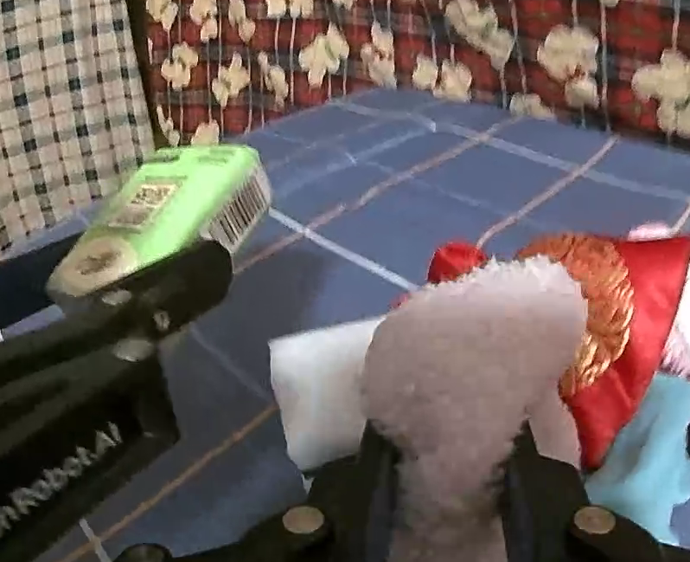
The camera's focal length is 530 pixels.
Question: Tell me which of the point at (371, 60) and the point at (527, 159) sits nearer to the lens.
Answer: The point at (527, 159).

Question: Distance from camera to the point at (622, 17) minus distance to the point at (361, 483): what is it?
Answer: ~24.0 cm.

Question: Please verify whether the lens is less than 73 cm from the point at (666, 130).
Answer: Yes.

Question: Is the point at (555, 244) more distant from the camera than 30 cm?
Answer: No.

